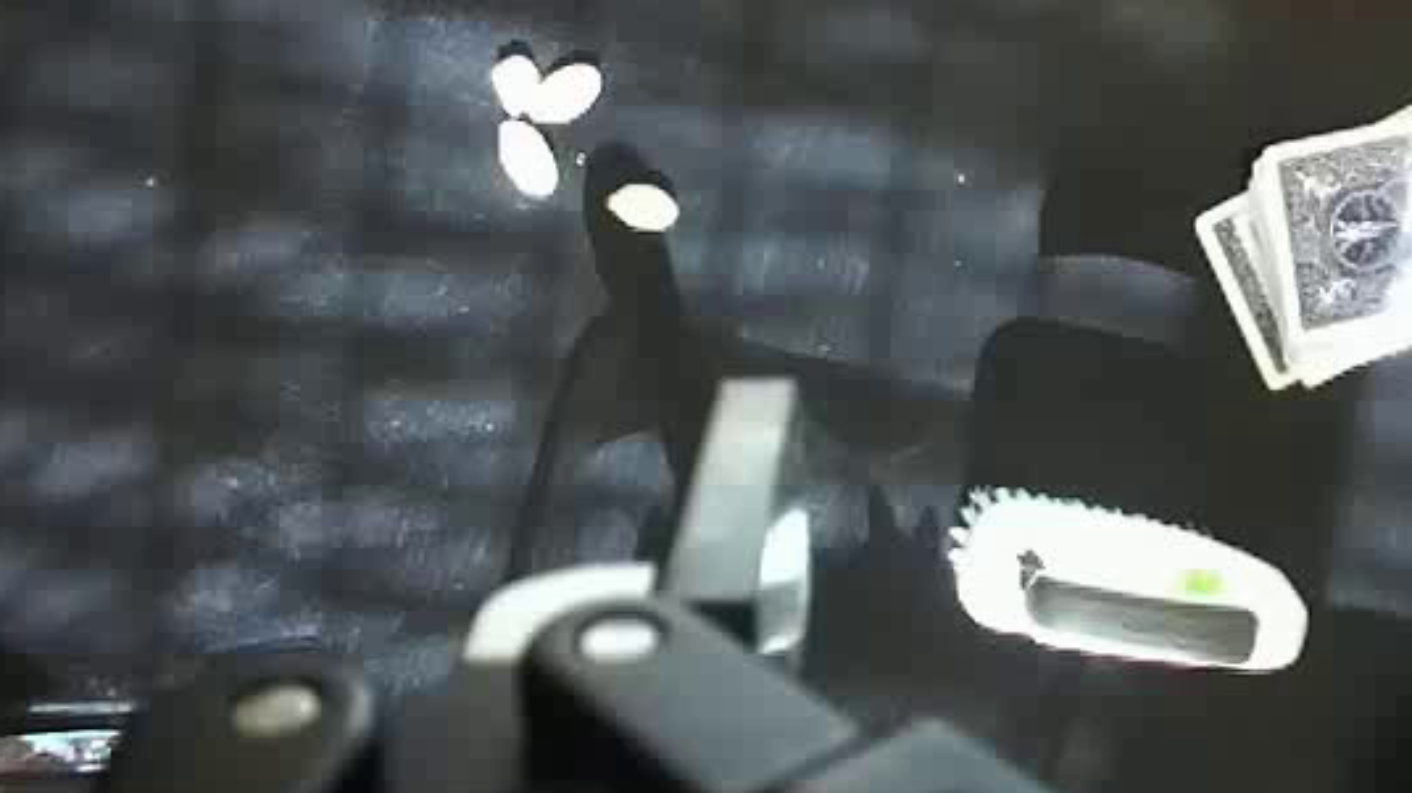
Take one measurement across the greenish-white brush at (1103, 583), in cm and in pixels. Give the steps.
True size ≈ 11.4 cm
Opposite edges: (947, 550), (1305, 626)
Apparent size = √((1305 − 947)² + (626 − 550)²) = 366 px
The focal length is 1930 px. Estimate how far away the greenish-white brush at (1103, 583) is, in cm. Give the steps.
Depth = focal length × true size ÷ apparent size = 1930 × 11.4 ÷ 366 = 60.1 cm
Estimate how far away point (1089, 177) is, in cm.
59.5
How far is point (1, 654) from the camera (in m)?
0.56
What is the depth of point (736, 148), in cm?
57.4
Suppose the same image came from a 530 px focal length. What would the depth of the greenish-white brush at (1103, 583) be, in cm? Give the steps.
Depth = focal length × true size ÷ apparent size = 530 × 11.4 ÷ 366 = 16.5 cm
